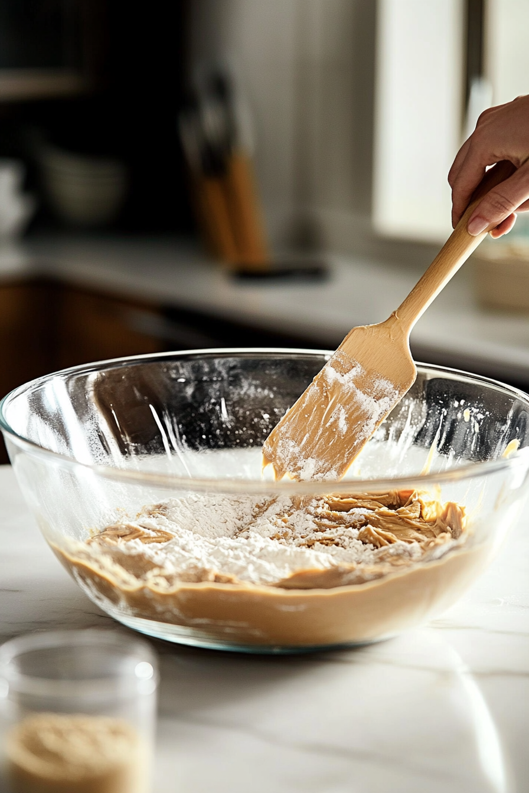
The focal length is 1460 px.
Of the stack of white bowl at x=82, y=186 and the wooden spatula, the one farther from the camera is the stack of white bowl.
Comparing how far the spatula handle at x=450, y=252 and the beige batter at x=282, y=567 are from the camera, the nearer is the beige batter.
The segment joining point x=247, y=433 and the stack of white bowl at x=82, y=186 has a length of 155 cm.
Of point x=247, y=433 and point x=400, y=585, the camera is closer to point x=400, y=585.
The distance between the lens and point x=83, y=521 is 81 cm.
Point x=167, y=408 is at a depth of 97 cm.
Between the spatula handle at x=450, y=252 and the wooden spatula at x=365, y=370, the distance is 9 cm.
